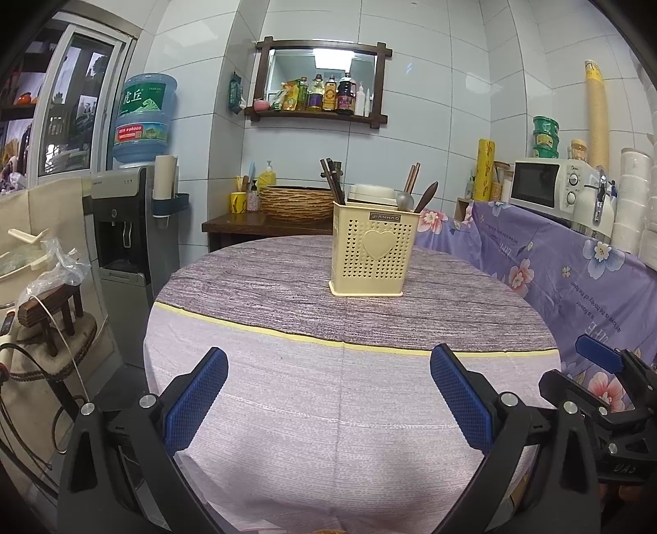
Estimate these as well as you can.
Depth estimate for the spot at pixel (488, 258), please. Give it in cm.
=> 97.7 centimetres.
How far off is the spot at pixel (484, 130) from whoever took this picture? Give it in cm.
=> Its depth is about 116.5 centimetres.
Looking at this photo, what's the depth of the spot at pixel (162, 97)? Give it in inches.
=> The depth is 25.3 inches.
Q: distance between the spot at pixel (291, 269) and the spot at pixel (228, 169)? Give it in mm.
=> Estimated: 904 millimetres.
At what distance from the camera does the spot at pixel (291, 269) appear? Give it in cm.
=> Approximately 52.7 centimetres.
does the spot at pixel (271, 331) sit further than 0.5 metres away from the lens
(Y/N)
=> N.
